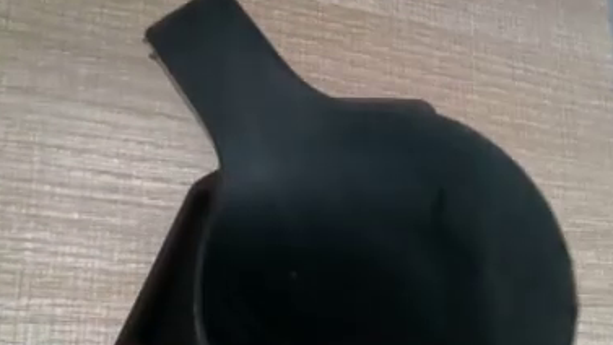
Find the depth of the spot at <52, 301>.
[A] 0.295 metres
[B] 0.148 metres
B
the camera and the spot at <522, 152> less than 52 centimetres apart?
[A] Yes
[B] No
A
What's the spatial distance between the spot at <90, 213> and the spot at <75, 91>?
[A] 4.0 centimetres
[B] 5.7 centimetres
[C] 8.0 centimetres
A
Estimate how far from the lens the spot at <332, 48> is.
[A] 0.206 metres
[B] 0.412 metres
A
